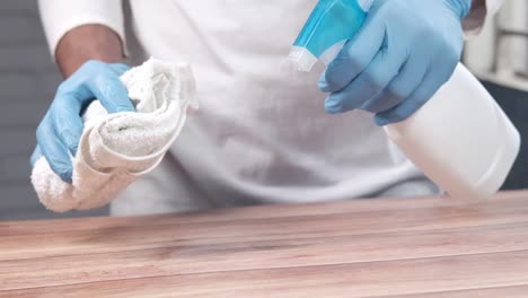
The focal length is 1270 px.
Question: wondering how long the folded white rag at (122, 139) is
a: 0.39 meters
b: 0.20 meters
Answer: b

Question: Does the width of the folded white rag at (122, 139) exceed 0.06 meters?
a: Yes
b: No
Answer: a

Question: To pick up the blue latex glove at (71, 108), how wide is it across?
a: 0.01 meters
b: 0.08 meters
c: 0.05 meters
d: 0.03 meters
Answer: b

